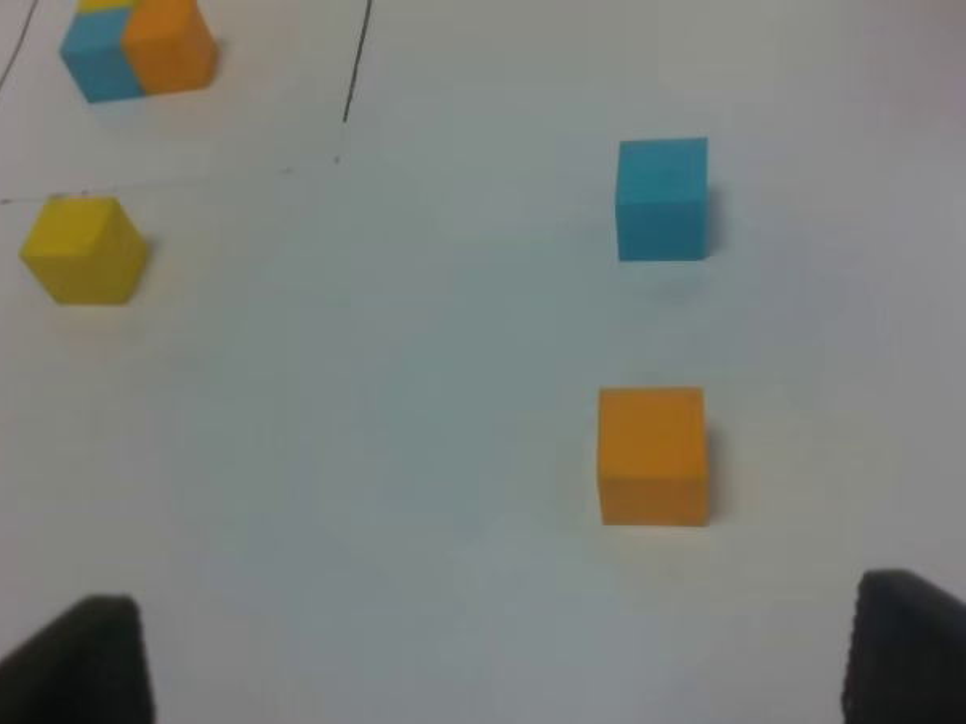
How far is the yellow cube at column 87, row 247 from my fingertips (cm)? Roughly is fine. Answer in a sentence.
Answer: From the fingertips, the distance to the yellow cube at column 87, row 247 comes to 42 cm.
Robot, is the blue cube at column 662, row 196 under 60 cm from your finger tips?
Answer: yes
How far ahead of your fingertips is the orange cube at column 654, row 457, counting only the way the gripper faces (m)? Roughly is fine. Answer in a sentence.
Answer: The approach-axis offset between the TCP and the orange cube at column 654, row 457 is 0.22 m.
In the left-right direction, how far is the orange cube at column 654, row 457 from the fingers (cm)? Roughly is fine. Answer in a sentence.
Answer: The side offset from the fingertips to the orange cube at column 654, row 457 works out to 7 cm right.
